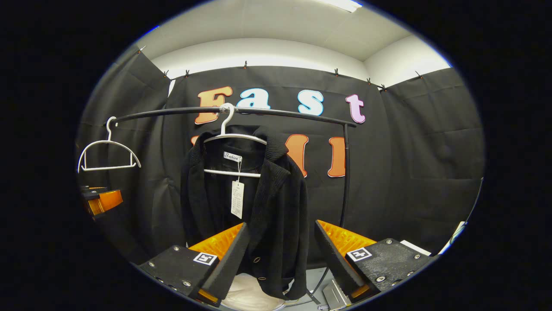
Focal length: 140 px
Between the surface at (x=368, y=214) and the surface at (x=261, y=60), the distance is 1992 millimeters.
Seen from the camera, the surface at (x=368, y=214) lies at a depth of 968 millimeters.
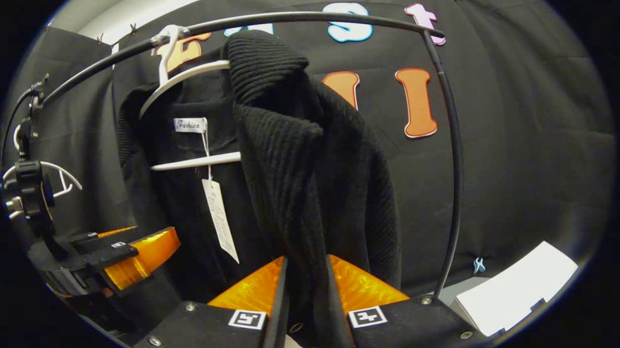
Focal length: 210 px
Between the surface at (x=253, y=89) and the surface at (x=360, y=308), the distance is 135 millimeters.
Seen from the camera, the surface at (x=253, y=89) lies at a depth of 102 millimeters.
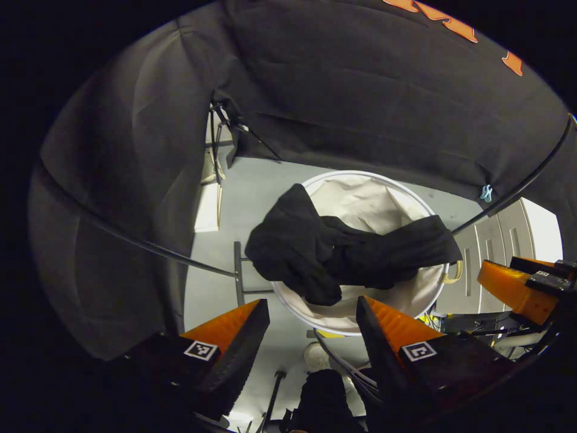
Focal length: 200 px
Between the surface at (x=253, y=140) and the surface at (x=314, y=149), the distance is 335 millimeters.
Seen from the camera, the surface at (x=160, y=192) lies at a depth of 665 millimeters.
